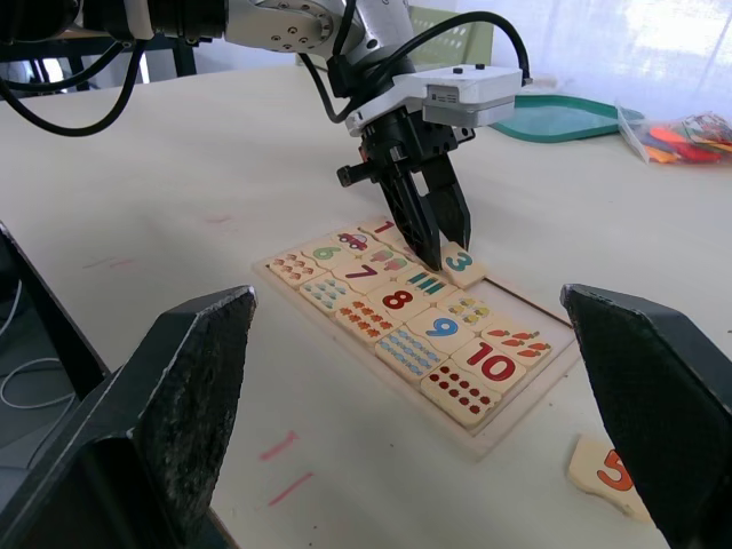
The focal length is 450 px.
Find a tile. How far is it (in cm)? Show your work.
Location: (451, 388)
Edges: (431, 372), (486, 414)
Size in pixels = sqrt((486 - 431)**2 + (414 - 372)**2) = 69 px
Real size ~ 3.5 cm
Depth = focal length * real size / size in pixels = 450 * 3.5 / 69 = 22.8 cm
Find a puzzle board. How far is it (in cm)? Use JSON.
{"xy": [455, 340], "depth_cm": 26.7}
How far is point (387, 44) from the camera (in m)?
0.299
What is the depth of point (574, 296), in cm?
9.7
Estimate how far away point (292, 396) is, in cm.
23.0
